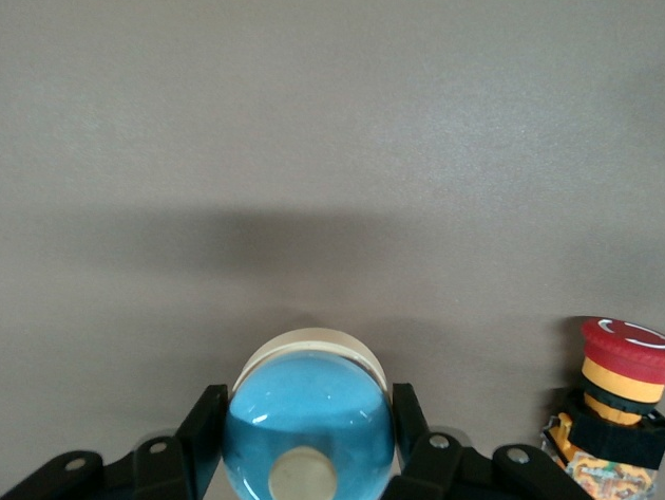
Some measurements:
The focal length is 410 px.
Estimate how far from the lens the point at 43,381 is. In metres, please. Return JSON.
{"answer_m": 0.218}
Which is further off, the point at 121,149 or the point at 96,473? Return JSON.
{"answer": "point at 121,149"}
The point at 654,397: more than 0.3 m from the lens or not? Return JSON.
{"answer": false}
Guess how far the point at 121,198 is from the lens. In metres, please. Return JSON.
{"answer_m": 0.200}
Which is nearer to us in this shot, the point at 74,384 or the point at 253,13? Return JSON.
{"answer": "point at 253,13"}
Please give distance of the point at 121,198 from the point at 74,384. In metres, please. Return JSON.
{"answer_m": 0.104}
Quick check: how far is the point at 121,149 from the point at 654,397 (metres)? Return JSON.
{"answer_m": 0.257}
